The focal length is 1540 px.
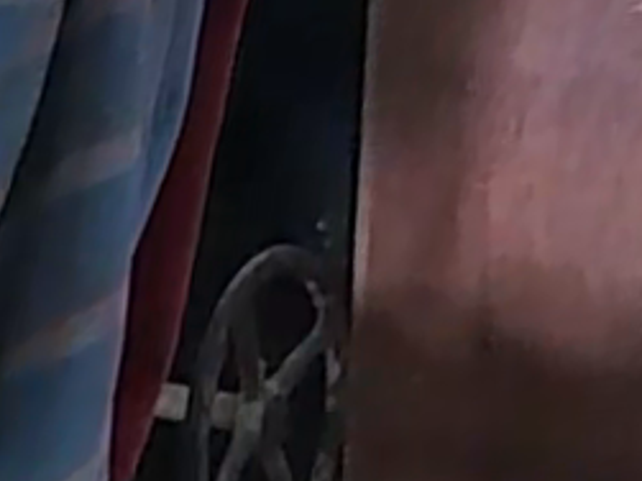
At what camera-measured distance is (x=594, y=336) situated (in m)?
1.819

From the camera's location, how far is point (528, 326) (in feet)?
6.056

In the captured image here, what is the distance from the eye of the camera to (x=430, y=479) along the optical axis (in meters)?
1.881

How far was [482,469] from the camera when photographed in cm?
185.3

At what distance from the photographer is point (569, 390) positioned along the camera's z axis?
1.826 m

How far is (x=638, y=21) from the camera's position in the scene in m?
1.757

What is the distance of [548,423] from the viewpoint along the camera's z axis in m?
1.830

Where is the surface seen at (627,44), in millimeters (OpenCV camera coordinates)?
(342, -219, 1765)

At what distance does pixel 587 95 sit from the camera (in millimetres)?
1801

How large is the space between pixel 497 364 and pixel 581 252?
168mm

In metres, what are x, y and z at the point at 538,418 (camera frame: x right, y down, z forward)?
(0.254, 0.209, 1.837)

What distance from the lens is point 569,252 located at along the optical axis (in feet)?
6.019

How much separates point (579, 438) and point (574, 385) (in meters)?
0.063

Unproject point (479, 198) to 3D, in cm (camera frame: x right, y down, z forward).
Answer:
(18.9, -5.1, 187.5)

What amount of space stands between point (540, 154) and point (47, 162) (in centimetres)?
167.1
